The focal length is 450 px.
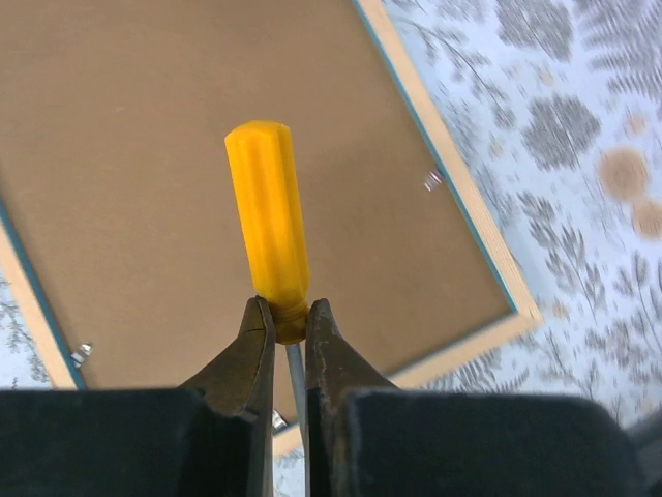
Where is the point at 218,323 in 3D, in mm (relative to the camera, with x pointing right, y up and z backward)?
(-82, -55, -320)

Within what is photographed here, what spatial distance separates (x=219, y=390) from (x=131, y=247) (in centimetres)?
27.6

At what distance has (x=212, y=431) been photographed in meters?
0.04

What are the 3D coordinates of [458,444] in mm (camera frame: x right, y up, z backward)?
(9, -14, -32)

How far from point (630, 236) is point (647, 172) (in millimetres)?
53

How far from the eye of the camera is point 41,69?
0.32 meters

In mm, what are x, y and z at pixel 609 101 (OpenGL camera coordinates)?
(220, 116, -372)

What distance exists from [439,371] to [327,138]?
0.19m

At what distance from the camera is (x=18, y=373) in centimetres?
31.4

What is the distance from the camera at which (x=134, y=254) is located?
1.042ft

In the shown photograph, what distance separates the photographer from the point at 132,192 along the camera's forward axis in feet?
1.05

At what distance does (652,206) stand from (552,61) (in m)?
0.14

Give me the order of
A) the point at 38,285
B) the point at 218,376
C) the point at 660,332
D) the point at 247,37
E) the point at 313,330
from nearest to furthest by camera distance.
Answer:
1. the point at 218,376
2. the point at 313,330
3. the point at 38,285
4. the point at 247,37
5. the point at 660,332

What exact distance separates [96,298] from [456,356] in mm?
264

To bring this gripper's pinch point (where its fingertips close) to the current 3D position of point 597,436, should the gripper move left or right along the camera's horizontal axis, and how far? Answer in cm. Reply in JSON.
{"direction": "right", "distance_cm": 3.2}

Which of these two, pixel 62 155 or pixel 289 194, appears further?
pixel 62 155

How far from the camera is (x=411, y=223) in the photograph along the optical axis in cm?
33.9

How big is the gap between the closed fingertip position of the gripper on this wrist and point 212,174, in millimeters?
208

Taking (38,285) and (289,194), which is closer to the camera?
(289,194)

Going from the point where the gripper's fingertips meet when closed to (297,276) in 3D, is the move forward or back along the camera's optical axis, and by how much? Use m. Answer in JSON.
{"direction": "back", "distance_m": 0.020}

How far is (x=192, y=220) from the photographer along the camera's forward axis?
323 millimetres

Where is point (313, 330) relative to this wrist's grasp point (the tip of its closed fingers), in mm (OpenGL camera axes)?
(9, 0, 38)

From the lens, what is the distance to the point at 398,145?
1.123 feet

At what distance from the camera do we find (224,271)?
32.3 centimetres

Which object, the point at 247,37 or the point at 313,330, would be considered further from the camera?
the point at 247,37

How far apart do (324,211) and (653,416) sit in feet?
0.97

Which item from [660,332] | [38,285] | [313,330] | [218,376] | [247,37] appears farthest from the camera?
[660,332]
